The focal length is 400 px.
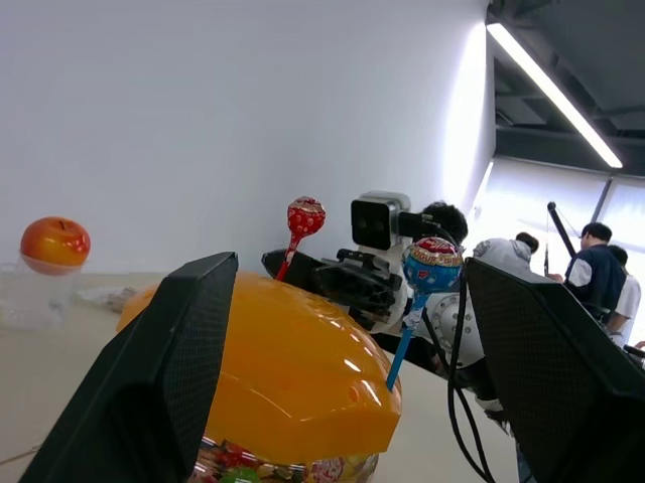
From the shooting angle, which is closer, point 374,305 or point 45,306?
point 374,305

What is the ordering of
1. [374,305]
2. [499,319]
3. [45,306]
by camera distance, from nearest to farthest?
[499,319] < [374,305] < [45,306]

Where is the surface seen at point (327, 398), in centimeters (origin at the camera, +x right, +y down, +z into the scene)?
(0.2, 5.6, 14.2)

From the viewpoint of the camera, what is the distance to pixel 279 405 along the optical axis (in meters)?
0.134

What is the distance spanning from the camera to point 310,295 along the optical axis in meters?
0.197

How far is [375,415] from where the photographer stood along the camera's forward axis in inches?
6.06

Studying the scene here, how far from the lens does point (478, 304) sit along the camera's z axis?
0.099 metres

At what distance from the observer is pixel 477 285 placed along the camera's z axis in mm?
100

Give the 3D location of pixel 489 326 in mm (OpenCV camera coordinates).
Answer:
(39, 19, 91)

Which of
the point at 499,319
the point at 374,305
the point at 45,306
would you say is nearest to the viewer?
the point at 499,319

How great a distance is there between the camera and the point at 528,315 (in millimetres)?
74

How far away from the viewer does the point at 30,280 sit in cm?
48.9

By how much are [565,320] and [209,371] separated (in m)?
0.068

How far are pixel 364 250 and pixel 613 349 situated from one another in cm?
27.8

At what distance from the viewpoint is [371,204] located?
1.074ft

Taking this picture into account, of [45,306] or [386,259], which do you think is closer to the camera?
[386,259]

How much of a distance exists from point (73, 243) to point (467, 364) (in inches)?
19.19

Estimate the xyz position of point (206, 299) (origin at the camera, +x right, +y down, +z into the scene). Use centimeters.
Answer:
(-2.3, 1.1, 7.8)

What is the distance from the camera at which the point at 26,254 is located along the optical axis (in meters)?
0.479

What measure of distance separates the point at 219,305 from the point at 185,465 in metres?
0.033

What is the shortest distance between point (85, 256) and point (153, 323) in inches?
21.28

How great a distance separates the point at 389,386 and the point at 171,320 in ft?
0.415
